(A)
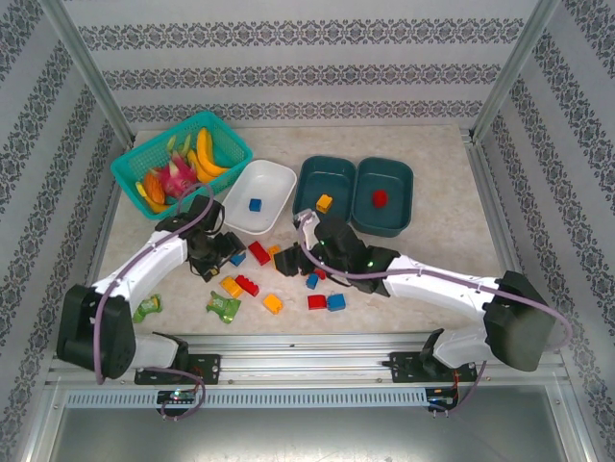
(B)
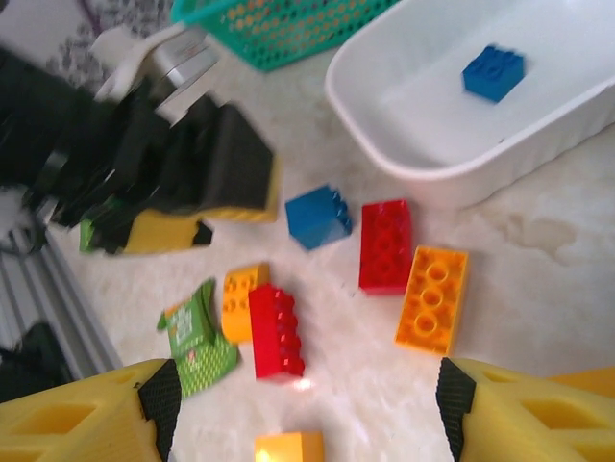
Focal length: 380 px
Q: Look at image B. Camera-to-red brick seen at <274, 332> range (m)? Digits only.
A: 0.252
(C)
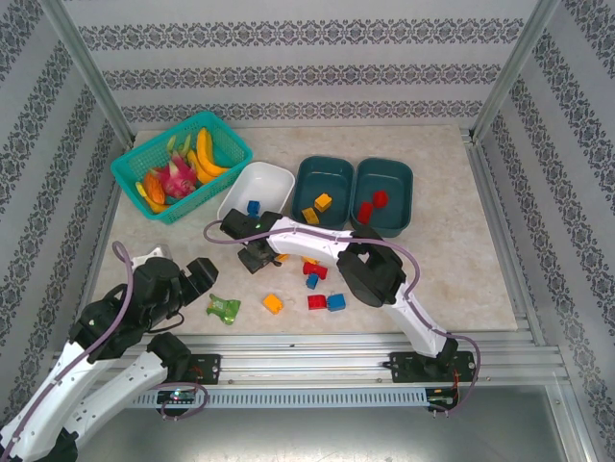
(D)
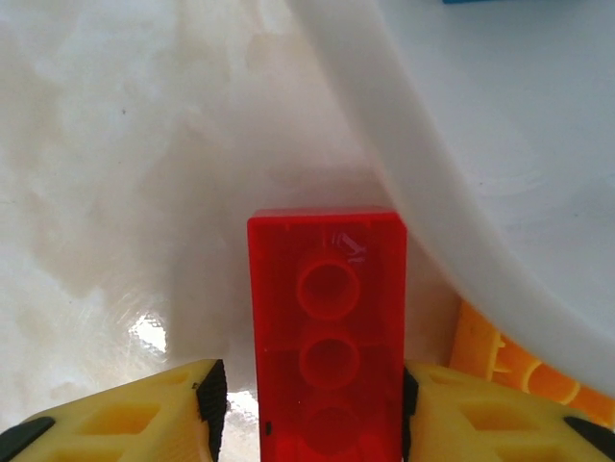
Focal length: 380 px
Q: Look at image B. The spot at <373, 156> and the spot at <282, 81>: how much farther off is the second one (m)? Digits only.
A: 0.185
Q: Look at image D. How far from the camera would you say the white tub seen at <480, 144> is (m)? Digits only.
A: 0.095
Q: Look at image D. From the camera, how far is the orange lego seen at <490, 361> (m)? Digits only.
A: 0.084
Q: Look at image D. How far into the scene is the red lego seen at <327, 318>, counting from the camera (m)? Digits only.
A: 0.076
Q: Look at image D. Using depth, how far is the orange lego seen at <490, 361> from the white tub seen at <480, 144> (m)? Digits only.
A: 0.052
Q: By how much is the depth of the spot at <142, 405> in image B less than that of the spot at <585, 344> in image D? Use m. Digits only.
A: 0.033
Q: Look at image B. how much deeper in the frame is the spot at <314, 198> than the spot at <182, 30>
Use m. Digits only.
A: 0.063
